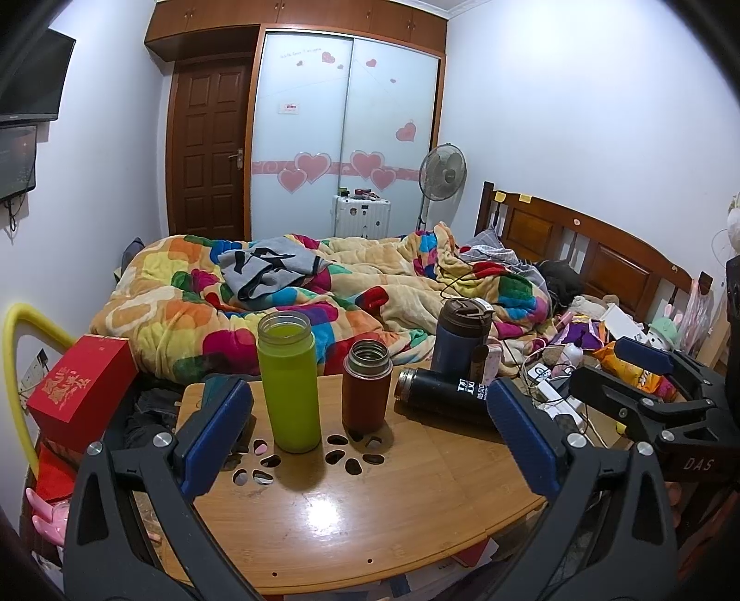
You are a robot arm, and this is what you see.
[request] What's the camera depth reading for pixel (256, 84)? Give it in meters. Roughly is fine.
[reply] About 1.5m.
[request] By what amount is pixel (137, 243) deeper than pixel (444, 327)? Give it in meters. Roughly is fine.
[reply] About 1.0m.
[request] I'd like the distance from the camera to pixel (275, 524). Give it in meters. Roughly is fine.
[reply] About 0.2m.
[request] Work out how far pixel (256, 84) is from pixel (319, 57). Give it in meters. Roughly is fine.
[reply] About 0.5m.
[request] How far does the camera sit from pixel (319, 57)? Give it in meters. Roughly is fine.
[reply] About 1.6m.
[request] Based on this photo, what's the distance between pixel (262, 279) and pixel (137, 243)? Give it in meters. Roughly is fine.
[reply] About 1.4m.
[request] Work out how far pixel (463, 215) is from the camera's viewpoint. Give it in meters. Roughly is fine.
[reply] About 2.0m.
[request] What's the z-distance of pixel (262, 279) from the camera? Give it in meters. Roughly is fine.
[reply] About 0.8m.
